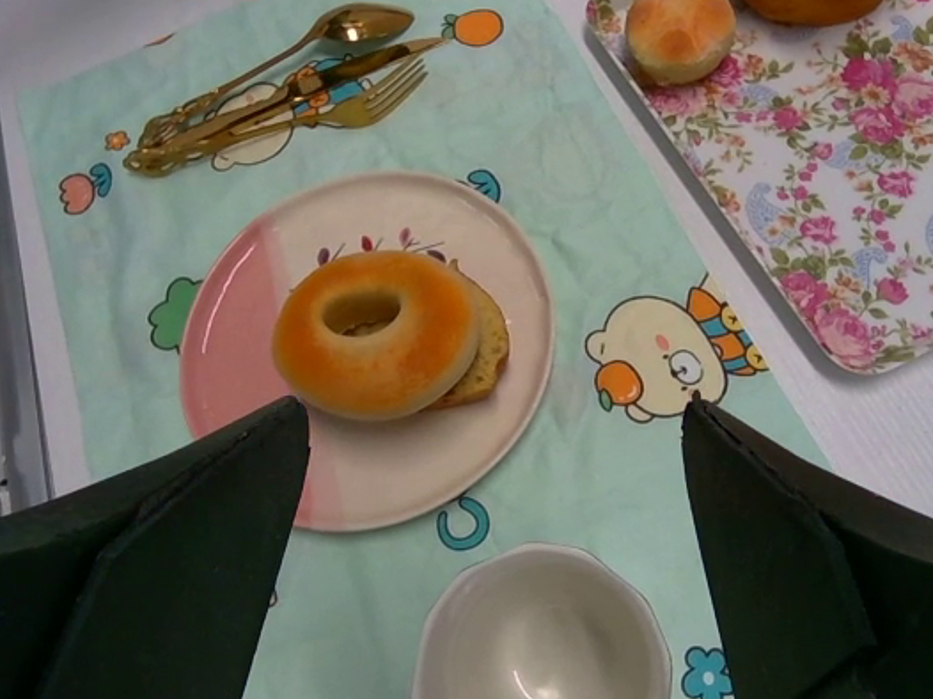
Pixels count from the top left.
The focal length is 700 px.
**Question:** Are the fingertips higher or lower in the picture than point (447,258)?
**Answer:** lower

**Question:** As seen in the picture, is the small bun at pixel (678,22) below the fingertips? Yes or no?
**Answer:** no

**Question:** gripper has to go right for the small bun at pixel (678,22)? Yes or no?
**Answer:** yes

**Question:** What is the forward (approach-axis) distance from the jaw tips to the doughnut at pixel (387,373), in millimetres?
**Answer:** 101 millimetres

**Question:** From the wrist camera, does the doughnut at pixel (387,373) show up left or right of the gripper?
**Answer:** left

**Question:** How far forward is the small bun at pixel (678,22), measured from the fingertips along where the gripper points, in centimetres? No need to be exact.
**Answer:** 32 centimetres

